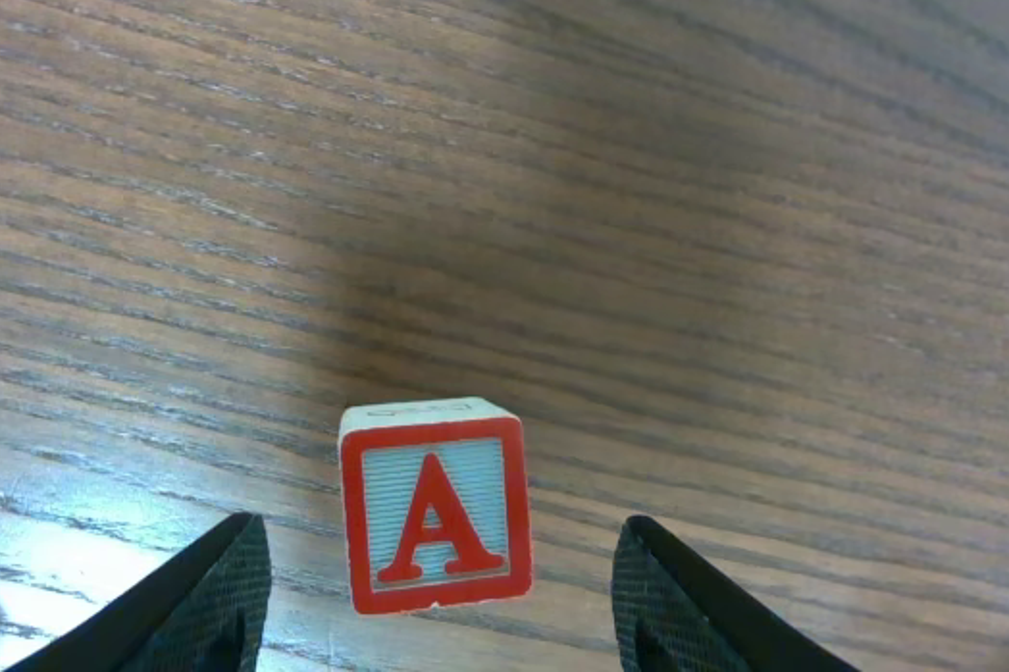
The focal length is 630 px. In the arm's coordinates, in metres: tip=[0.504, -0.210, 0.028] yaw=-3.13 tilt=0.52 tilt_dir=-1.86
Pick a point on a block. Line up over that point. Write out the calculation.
Block: pixel (434, 451)
Where the gripper would land: (429, 545)
Error right in the image ≈ 0.001 m
Error up in the image ≈ 0.014 m
Image right, in the arm's axes = (cos(yaw), sin(yaw)) = (cos(-3.13), sin(-3.13)) = (-1.000, -0.012)
Image up, in the arm's axes = (-sin(yaw), cos(yaw)) = (0.012, -1.000)
Move = error right × image right + error up × image up = 0.001 × (-1.000, -0.012) + 0.014 × (0.012, -1.000) = (-0.001, -0.014) m
Target = tip + move = (0.504, -0.210) + (-0.001, -0.014) = (0.503, -0.224) m
Distance to move = √((-0.001)² + (-0.014)²) = 0.014 m
Already lined up (within 0.02 m)? 0.014 < 0.02, so yes
